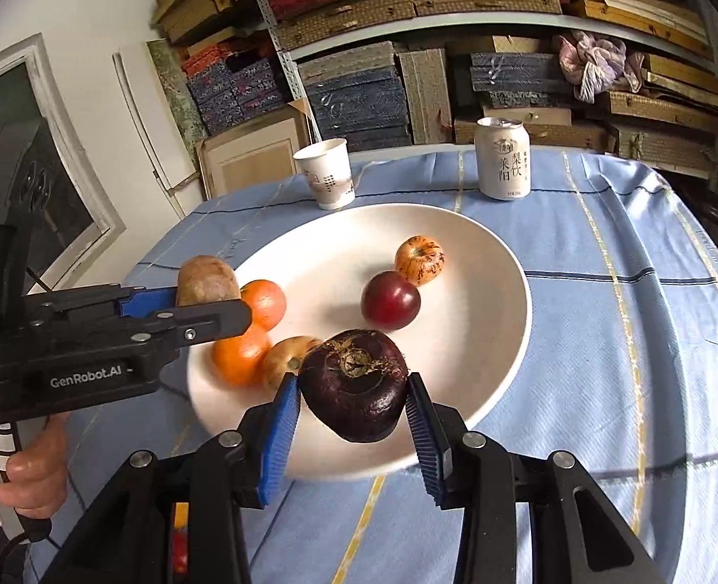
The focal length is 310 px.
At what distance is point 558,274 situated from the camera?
0.737 ft

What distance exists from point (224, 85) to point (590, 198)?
1.574m

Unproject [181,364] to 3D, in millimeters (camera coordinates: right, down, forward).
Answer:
(-173, 69, 262)

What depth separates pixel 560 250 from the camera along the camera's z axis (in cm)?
24.4

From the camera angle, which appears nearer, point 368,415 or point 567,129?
point 368,415

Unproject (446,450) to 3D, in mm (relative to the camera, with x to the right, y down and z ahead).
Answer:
(23, 40, 70)

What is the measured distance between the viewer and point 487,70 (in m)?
0.832

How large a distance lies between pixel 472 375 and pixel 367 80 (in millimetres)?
1213

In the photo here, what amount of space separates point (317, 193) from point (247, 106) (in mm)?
1223

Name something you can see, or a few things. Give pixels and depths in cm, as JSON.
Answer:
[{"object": "dark purple fruit", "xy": [355, 384], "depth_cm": 11.2}]

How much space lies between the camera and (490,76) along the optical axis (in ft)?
2.765

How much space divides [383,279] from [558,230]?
0.201 metres

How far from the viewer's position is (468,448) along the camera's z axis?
0.069 metres

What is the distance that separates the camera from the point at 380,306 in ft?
0.664

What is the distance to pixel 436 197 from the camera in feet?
1.202

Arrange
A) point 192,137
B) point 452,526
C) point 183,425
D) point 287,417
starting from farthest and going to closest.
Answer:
point 192,137 > point 183,425 > point 452,526 > point 287,417

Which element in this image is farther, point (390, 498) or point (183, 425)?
point (183, 425)

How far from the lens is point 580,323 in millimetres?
185
